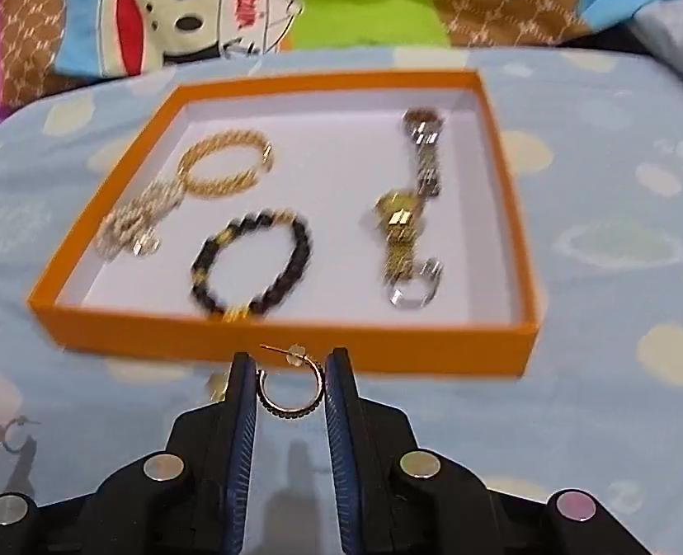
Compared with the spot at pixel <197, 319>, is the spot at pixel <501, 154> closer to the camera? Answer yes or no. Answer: no
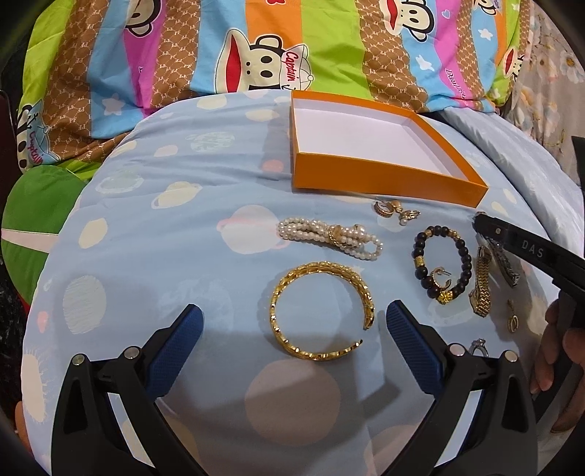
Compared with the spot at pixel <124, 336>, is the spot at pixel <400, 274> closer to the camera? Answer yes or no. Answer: no
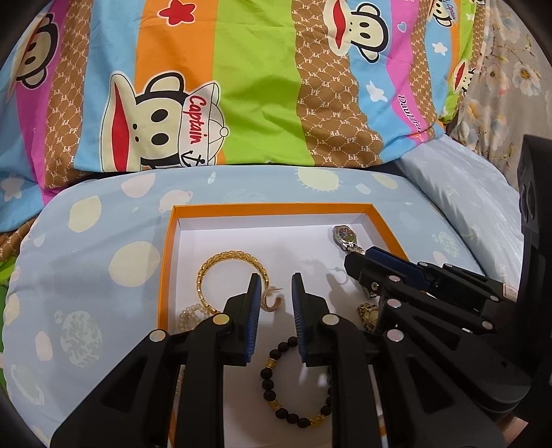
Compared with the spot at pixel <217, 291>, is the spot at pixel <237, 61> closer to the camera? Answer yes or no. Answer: no
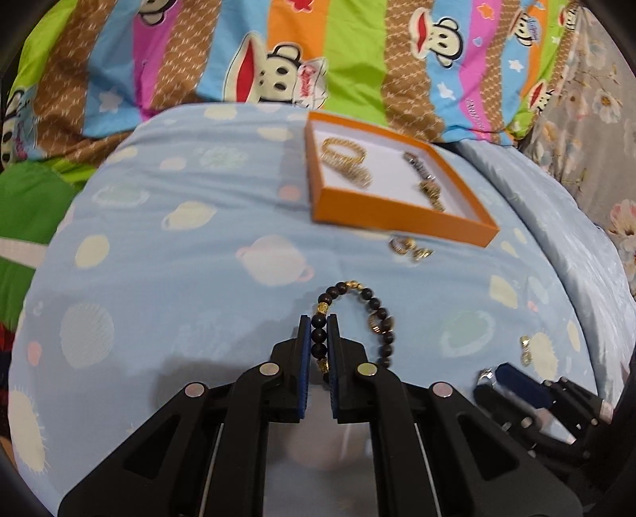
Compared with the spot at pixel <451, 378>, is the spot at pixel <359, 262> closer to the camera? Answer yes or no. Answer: no
